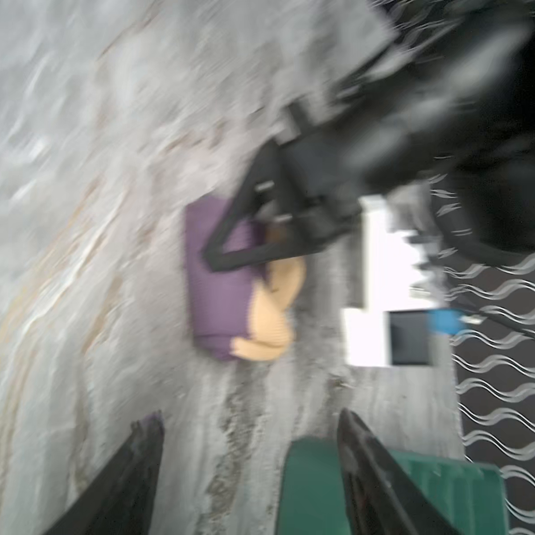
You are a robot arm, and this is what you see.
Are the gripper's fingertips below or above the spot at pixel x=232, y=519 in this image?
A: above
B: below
A: above
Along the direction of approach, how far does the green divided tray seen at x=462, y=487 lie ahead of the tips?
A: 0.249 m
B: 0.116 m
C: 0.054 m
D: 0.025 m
B: 0.116 m
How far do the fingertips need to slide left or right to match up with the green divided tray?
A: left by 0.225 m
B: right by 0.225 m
B: right by 0.225 m
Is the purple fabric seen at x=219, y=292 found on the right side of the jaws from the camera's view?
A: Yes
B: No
B: No
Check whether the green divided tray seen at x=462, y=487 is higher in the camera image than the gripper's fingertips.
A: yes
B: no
B: no
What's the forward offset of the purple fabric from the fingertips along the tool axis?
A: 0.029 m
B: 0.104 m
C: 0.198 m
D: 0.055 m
B: 0.104 m
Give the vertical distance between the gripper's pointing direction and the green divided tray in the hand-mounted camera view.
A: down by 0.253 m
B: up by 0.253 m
A: down by 0.253 m
